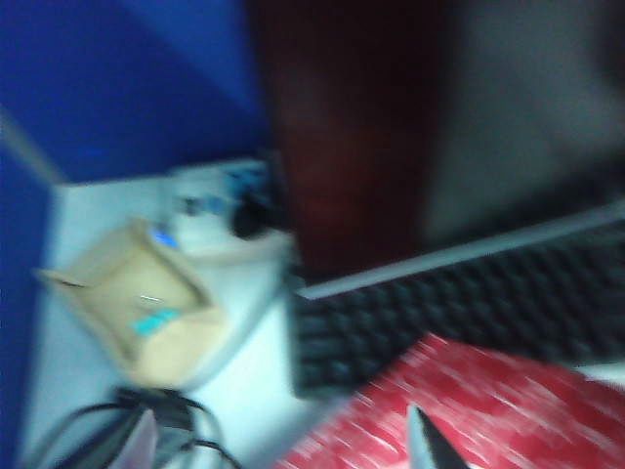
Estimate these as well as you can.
Is it the point at <319, 408> or the point at <197, 139> that's closer to the camera?
the point at <319, 408>

Camera-to-point at <35, 179> range in cm?
43.2 centimeters

How much more distant from the viewpoint is the point at <323, 396> than the point at <380, 241> in cm?
12.4 centimeters

